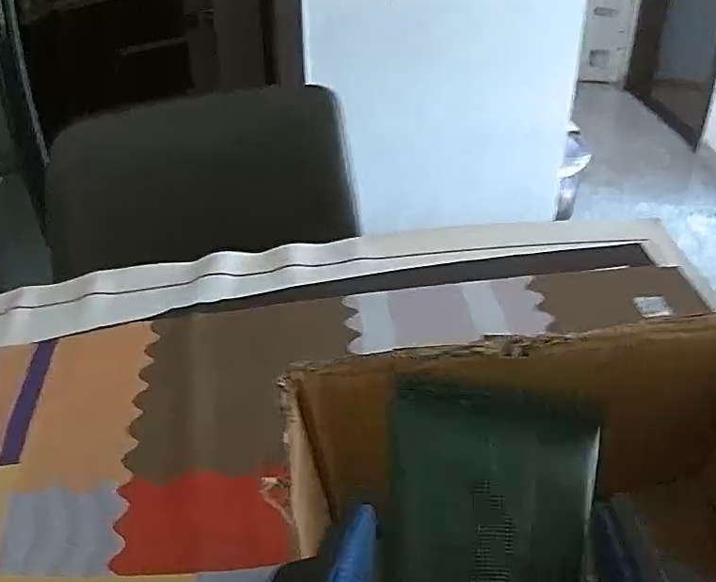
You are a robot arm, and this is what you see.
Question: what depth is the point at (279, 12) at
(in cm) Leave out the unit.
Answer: 109.3

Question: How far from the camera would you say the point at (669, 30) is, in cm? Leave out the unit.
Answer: 284.0

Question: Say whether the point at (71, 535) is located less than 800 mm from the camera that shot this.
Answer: yes

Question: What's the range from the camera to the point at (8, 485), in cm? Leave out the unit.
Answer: 35.9

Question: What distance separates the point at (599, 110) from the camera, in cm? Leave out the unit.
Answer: 281.6

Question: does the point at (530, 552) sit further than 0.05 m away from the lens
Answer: yes

